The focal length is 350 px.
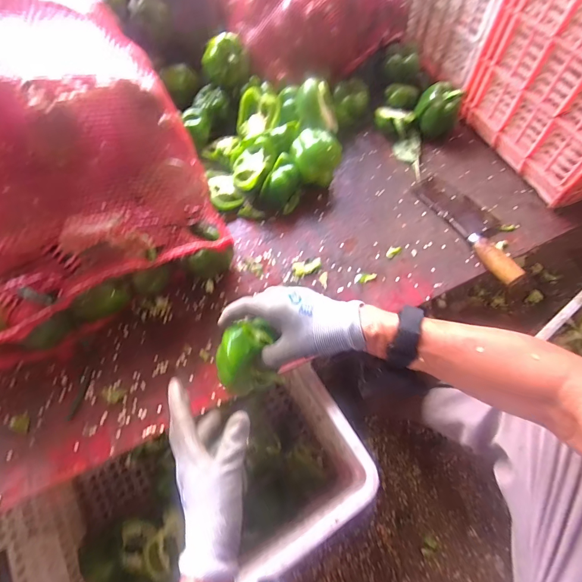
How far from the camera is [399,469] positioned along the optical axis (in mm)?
776

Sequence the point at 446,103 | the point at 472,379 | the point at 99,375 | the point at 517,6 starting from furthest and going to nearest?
the point at 446,103, the point at 517,6, the point at 99,375, the point at 472,379

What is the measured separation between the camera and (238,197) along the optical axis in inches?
25.38

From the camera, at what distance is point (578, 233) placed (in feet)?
3.240

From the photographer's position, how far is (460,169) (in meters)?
0.712

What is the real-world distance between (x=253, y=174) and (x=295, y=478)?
23.53 inches

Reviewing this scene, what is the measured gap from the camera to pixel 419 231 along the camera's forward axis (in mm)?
636

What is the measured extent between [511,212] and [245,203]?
501 mm

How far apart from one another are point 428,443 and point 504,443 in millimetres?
351

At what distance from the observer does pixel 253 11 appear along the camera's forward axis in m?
0.726

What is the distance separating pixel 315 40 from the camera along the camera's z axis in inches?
27.71

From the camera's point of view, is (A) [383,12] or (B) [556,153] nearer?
(B) [556,153]

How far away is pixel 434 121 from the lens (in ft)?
2.326

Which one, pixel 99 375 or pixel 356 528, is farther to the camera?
pixel 356 528

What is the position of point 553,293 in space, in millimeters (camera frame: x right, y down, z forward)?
(709, 6, 956)

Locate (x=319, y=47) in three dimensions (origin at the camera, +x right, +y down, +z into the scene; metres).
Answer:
(0.058, -0.492, 0.717)

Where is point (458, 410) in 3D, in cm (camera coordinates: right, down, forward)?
(26.1, 18.6, 55.2)

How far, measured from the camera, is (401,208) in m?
0.663

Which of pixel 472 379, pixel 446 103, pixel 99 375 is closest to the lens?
pixel 472 379

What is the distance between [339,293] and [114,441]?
0.378 m

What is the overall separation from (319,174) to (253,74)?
0.956 ft

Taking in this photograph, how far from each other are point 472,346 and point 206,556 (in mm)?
303

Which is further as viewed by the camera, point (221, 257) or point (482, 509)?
point (482, 509)
